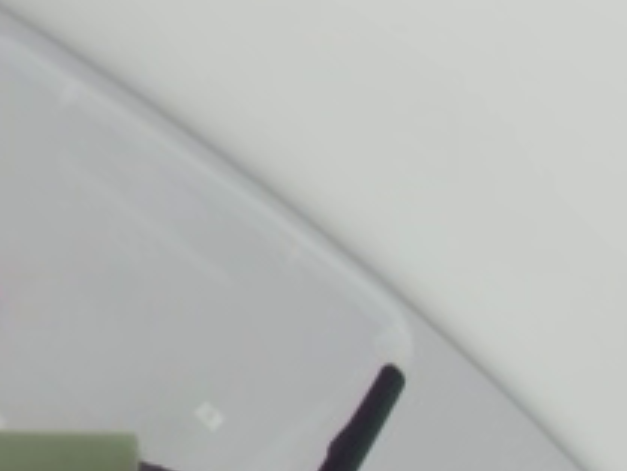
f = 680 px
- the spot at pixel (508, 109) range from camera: 56.0 cm
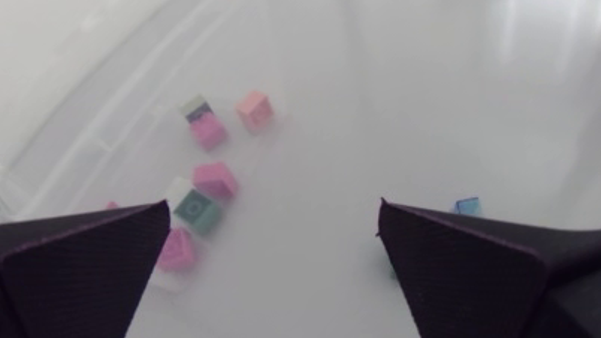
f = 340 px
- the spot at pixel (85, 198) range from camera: 14.4 cm
